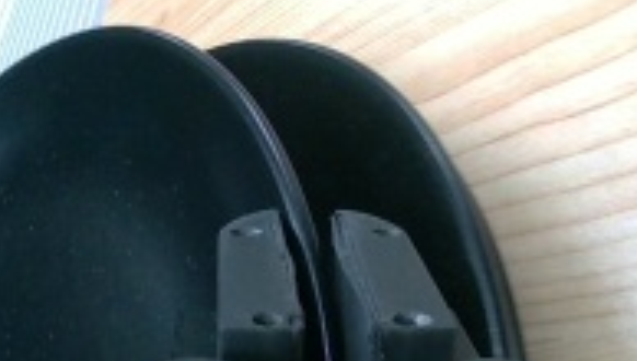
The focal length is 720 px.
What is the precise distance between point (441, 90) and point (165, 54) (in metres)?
0.07

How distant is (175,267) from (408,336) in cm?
9.4

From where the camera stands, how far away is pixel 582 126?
15.0cm

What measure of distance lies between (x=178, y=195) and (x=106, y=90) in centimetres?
4.2

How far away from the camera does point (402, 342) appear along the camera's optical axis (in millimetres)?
73

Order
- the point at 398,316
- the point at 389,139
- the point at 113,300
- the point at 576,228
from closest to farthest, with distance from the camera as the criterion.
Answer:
the point at 398,316
the point at 389,139
the point at 576,228
the point at 113,300

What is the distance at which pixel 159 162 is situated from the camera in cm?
17.0

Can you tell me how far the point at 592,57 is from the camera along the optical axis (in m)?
0.16

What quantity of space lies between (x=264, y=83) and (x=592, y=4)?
7.2 centimetres

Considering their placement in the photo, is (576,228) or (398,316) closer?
(398,316)

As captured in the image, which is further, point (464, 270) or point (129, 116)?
point (129, 116)

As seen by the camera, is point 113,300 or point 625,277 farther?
point 113,300

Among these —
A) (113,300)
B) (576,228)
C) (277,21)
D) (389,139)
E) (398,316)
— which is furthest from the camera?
(277,21)

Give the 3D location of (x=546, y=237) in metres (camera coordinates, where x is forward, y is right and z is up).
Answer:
(0.143, 0.044, -0.011)

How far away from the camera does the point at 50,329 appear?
7.05 inches

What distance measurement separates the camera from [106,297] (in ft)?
0.56

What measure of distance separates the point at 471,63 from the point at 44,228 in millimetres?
121

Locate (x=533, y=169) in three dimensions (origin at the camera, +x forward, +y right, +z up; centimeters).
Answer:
(15.3, 4.4, 0.2)

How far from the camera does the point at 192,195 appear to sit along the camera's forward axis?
160mm

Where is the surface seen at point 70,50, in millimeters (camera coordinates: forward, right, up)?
(190, -67, 35)

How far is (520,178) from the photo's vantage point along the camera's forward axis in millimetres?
154

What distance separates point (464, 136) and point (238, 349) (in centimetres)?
10.7

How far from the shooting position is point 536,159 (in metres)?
0.15
